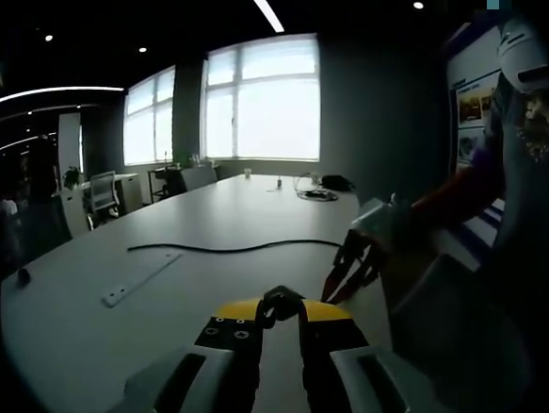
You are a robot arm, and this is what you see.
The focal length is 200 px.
**Question:** Between the surface at 189,146 and the surface at 120,246, which is at greater depth?
**Answer:** the surface at 189,146

**Question:** Between the surface at 244,44 and the surface at 163,353, which is at greater depth?
**Answer:** the surface at 244,44

**Question:** Between the surface at 160,74 and the surface at 288,154, which is at greater depth?
**Answer:** the surface at 160,74

**Question:** Is the camera more than 2 m away from the surface at 226,160? (yes/no)
**Answer:** yes

**Question:** How far is the surface at 120,246 from the surface at 244,44 (meters)?
**Answer:** 3.18 m

